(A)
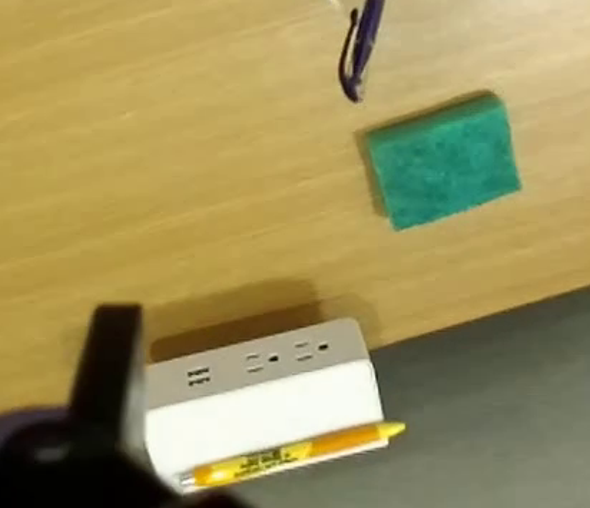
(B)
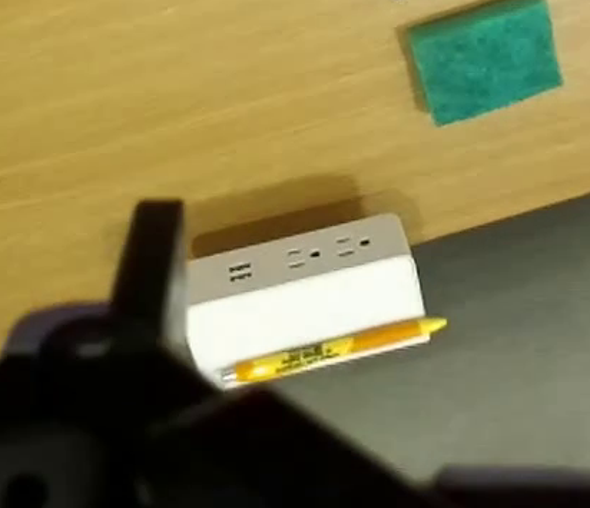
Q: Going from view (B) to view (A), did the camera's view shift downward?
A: no
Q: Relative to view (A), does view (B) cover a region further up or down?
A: down
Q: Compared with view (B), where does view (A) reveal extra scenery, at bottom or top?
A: top
